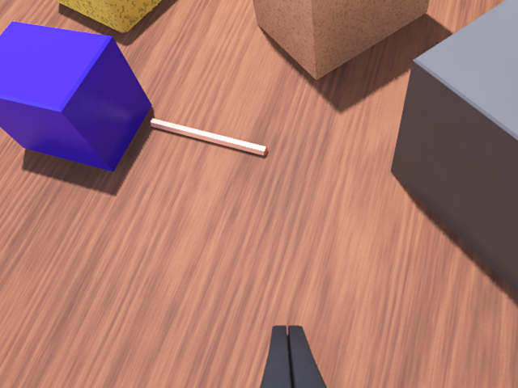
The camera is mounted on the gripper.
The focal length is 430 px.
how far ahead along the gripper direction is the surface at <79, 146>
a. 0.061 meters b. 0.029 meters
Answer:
a
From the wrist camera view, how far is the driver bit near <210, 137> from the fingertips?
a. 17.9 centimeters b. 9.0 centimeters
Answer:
b
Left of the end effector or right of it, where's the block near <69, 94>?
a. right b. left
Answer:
b
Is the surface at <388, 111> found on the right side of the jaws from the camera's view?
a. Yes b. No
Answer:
a
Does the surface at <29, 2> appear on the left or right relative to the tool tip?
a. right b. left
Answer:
b
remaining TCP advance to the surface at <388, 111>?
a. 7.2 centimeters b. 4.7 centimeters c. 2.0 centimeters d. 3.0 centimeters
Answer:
a
